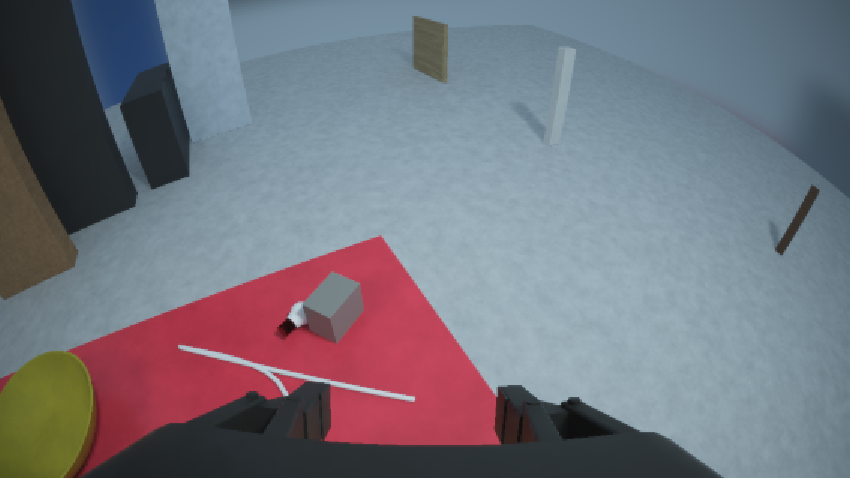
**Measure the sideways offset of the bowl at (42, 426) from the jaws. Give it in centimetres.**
Left 40.2 centimetres

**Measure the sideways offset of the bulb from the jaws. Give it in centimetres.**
Left 11.9 centimetres

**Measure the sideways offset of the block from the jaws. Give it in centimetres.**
Left 7.4 centimetres

